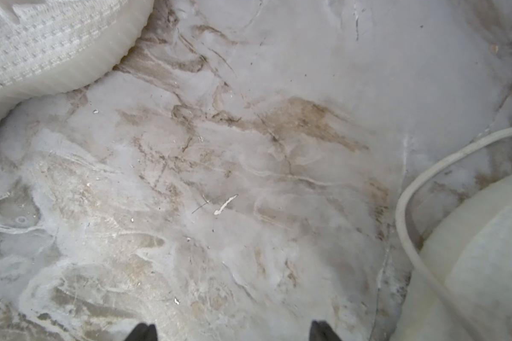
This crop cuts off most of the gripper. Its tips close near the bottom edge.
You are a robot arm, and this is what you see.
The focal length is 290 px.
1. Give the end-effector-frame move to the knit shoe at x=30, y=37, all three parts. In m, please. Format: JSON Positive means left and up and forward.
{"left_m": 0.122, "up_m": 0.079, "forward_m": 0.122}
